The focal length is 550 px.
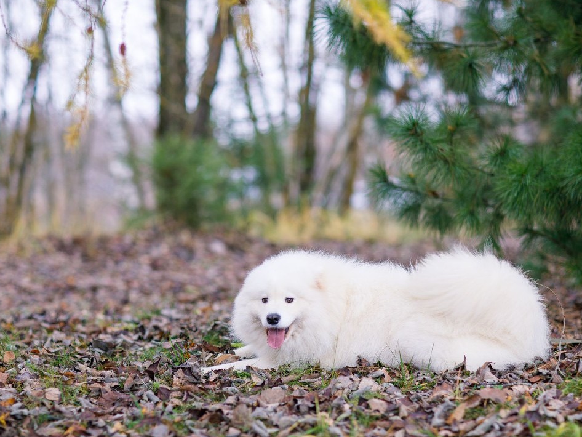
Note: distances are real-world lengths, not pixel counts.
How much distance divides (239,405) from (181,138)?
8832 millimetres

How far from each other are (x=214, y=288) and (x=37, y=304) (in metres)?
2.23

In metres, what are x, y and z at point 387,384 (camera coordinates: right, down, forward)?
(0.63, 1.09, 3.60)

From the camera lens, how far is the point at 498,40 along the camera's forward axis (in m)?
5.18

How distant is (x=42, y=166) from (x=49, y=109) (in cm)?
230

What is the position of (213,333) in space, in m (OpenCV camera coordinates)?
(-0.71, 1.04, 4.99)

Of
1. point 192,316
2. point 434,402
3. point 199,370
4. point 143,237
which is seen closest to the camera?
point 434,402

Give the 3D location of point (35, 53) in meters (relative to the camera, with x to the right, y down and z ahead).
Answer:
(-1.94, -1.25, 4.17)

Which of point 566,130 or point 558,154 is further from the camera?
point 566,130

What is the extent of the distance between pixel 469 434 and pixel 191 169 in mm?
8563

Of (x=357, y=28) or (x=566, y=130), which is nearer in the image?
(x=357, y=28)

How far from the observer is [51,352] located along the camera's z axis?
4541 mm

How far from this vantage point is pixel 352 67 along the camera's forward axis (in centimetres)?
573

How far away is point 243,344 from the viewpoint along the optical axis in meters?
4.63

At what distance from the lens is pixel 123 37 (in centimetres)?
380

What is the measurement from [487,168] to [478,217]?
1.59ft

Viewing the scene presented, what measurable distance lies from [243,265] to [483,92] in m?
4.66

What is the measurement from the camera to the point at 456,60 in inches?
209

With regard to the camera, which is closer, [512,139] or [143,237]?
[512,139]

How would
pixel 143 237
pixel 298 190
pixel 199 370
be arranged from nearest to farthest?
1. pixel 199 370
2. pixel 143 237
3. pixel 298 190

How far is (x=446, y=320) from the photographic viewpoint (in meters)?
3.89

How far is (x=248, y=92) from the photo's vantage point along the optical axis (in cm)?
1250

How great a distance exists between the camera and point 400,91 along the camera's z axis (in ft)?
34.1
